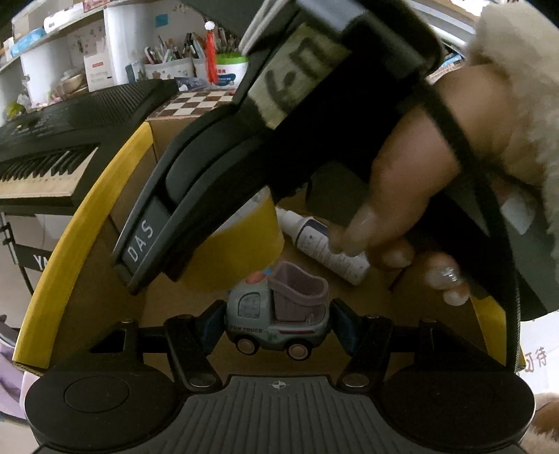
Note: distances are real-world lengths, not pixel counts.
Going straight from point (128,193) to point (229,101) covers 0.309 m.
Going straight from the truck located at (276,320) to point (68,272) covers 0.115 m.
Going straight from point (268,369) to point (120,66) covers 0.734 m.
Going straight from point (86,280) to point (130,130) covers 0.348 m.
